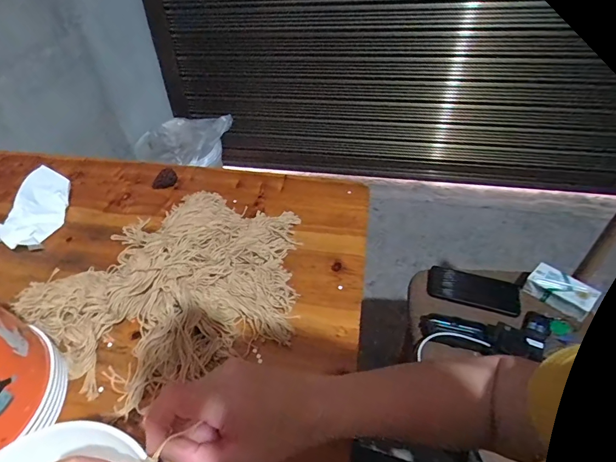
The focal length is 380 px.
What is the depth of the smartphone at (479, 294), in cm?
80.8
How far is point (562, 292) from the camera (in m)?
0.743
